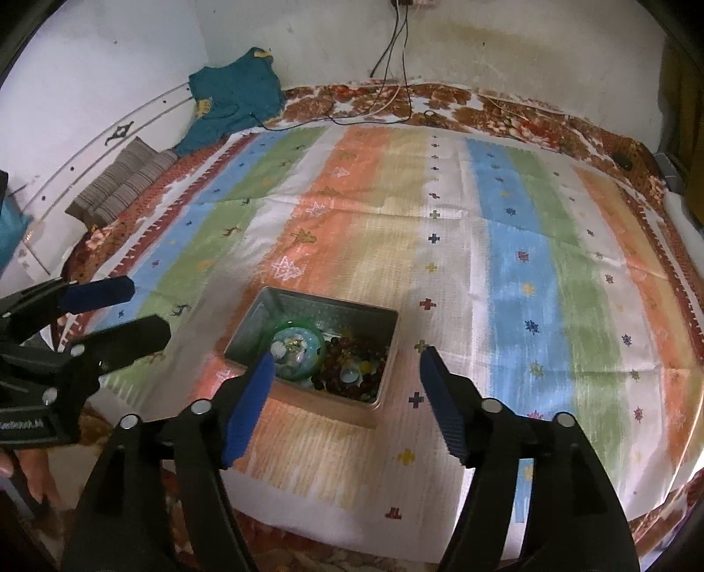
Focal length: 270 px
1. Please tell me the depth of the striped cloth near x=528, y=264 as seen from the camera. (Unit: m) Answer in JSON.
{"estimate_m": 0.328}
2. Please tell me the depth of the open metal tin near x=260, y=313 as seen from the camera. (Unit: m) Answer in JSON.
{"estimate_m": 0.264}
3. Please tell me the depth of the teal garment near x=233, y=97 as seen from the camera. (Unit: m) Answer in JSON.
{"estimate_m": 0.785}
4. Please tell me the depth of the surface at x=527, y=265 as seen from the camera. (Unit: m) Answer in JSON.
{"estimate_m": 0.328}
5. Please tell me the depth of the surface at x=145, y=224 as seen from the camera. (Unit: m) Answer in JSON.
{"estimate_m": 0.490}
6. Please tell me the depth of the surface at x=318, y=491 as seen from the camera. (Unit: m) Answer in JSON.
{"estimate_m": 0.184}
